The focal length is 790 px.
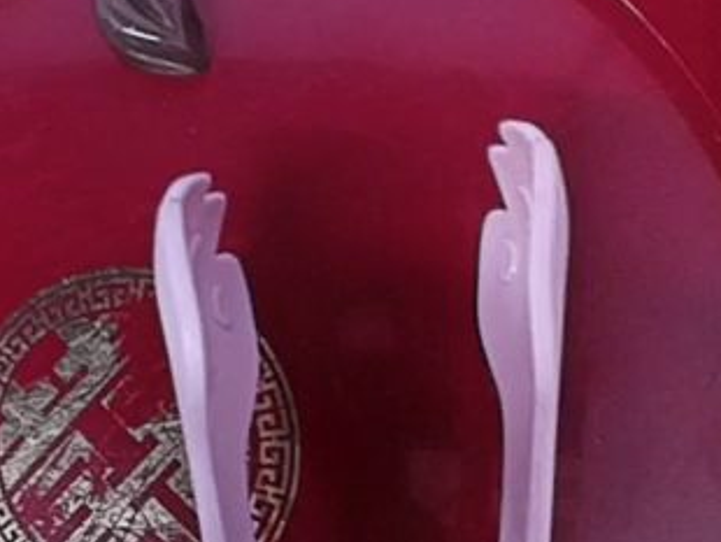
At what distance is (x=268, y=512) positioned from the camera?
5.59 inches

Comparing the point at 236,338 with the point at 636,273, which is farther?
the point at 636,273

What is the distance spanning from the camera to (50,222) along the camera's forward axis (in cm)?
15.2

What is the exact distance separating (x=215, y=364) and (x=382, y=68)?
7.2 centimetres

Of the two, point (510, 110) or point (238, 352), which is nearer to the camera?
point (238, 352)

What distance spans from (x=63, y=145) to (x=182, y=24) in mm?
35

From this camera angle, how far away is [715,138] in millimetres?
155

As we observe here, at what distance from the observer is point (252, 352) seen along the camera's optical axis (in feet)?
0.45

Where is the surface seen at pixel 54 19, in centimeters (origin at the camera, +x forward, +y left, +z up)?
(15.9, 6.6, 5.6)

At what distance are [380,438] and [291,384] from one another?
0.064ft

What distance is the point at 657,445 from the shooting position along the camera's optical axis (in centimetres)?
14.5

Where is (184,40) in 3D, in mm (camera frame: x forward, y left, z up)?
(148, 34, 46)

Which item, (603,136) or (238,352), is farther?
(603,136)

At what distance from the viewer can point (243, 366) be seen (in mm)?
130

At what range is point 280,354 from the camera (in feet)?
0.48

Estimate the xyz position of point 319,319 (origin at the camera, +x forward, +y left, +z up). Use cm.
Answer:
(14.9, 0.8, -0.9)

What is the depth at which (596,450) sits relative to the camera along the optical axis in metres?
0.14

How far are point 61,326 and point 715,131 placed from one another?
140mm

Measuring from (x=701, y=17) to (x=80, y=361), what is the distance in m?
0.14

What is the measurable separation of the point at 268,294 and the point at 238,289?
14 millimetres

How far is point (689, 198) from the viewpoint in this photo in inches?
6.03
